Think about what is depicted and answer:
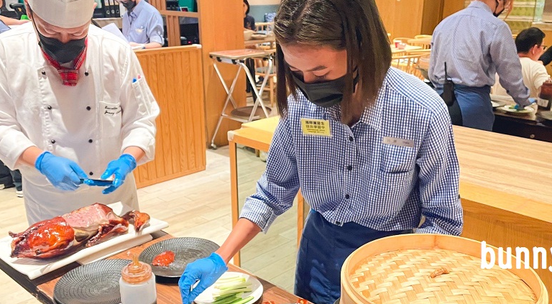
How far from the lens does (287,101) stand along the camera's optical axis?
1293 mm

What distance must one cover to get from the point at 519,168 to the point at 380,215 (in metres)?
1.09

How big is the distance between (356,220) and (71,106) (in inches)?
45.2

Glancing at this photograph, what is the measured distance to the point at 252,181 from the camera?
116 inches

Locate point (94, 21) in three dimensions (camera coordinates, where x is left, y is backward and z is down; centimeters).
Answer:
(202, -554, -144)

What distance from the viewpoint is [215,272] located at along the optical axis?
118 cm

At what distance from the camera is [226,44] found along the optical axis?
535 cm

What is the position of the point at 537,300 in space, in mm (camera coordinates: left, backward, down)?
(-402, -758, 229)

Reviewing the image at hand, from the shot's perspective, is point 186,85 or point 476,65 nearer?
point 476,65

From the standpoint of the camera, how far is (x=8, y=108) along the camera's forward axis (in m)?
1.78

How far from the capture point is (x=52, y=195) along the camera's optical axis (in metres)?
1.88

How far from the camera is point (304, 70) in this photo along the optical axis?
3.63ft

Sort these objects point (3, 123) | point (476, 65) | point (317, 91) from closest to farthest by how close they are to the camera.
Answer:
point (317, 91)
point (3, 123)
point (476, 65)

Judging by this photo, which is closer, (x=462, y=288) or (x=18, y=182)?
(x=462, y=288)

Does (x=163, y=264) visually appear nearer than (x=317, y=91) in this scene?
No

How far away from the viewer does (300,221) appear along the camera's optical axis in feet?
8.48

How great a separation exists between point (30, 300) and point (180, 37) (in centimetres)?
377

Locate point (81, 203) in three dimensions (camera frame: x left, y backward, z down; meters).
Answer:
(0.74, -1.90, 0.20)

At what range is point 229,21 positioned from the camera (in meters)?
5.31

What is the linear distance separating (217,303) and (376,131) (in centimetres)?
58

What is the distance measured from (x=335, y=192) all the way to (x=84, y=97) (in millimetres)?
1056

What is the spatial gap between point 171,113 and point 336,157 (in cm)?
346

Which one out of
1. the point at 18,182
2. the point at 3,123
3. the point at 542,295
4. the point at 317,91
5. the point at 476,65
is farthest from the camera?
the point at 18,182
